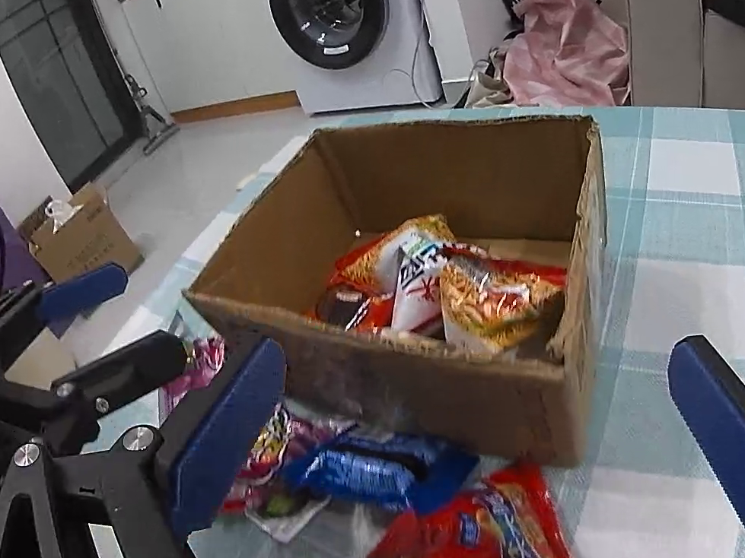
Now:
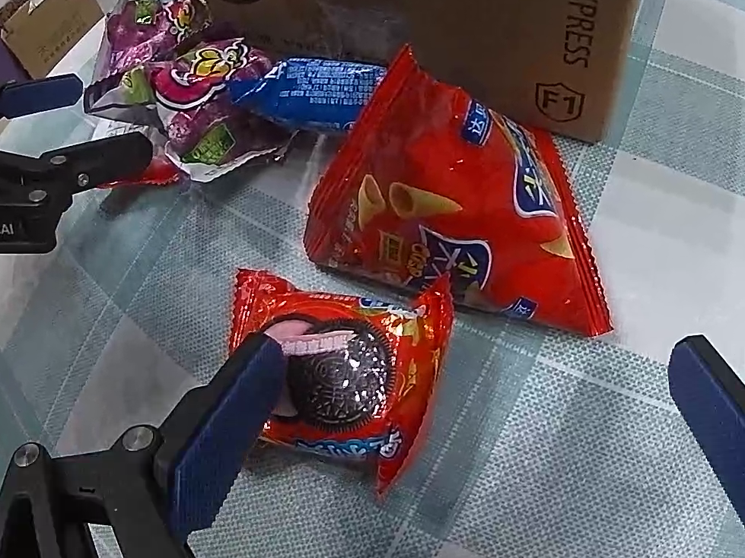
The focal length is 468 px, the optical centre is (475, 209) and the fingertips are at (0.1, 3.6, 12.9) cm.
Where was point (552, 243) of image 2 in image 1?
out of view
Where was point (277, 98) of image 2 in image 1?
[324, 480]
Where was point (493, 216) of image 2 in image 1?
out of view
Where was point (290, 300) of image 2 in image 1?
out of view
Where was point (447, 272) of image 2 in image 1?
out of view
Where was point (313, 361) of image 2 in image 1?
out of view
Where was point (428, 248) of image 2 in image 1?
out of view
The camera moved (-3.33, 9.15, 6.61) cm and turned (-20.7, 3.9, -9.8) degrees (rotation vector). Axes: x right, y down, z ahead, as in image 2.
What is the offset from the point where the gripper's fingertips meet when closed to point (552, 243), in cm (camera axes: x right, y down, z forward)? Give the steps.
Same point in image 1: out of view, so can't triangulate
Depth by eye ≈ 14.9 cm
Right of the camera = (x - centre x) · depth / focal length = (552 - 475) · 14.9 / 468 = 2.5 cm
Down from the camera = (y - centre y) · depth / focal length = (243 - 209) · 14.9 / 468 = 1.1 cm
Offset = (right, down, depth) - fingertips = (2.5, 1.1, 14.9) - (0.1, 3.6, 12.9) = (2.4, -2.5, 2.0) cm
Is that point where the fingertips would close? no
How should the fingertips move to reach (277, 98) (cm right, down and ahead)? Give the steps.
Same point in image 1: (324, 480)
Lens distortion: too large to triangulate
Depth by eye ≈ 17.2 cm
Right of the camera ≈ -8.0 cm
Down from the camera ≈ -4.5 cm
Offset = (right, down, depth) - fingertips = (-8.0, -4.5, 17.2) - (0.1, 3.6, 12.9) = (-8.1, -8.1, 4.3) cm
Is that point where the fingertips would close? no
